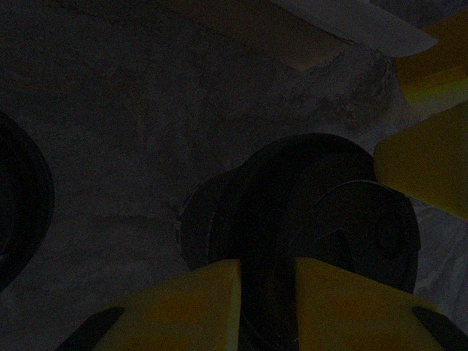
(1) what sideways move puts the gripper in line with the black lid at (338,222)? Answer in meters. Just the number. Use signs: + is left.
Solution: -0.024
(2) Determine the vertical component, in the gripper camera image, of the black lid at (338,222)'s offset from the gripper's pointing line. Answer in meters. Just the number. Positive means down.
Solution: -0.007
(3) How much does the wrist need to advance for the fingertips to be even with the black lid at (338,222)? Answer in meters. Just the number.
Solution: 0.017
